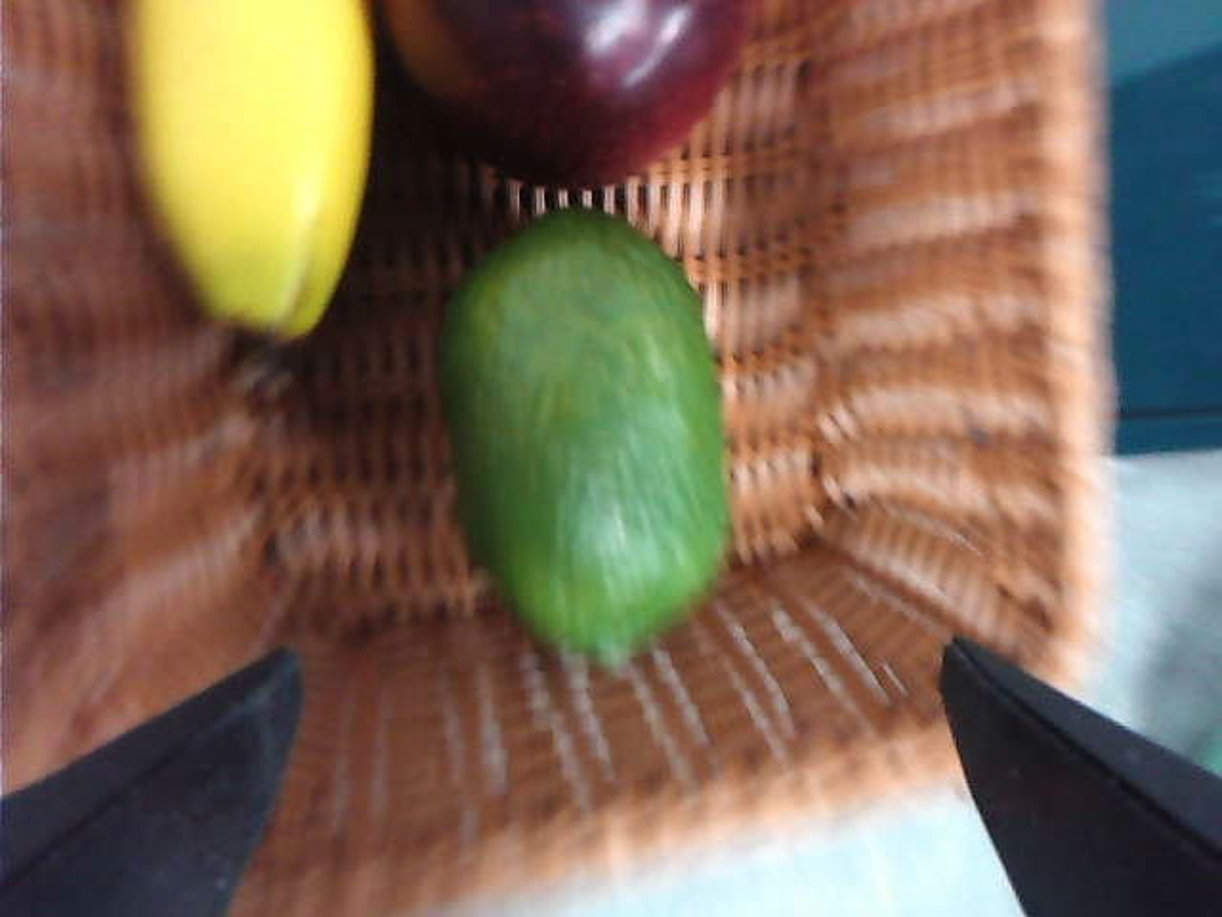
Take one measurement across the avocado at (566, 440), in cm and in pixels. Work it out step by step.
Actual size ≈ 5.3 cm
Opposite edges: (454, 456), (722, 419)
Apparent size = √((722 - 454)² + (456 - 419)²) = 271 px
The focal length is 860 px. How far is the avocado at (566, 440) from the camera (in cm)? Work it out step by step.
Depth = focal length × actual size / apparent size = 860 × 5.3 / 271 = 16.8 cm
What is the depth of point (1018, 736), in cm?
10.0
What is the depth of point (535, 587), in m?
0.16
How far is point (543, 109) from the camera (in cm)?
15.4
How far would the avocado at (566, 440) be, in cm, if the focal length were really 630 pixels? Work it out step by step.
Depth = focal length × actual size / apparent size = 630 × 5.3 / 271 = 12.3 cm
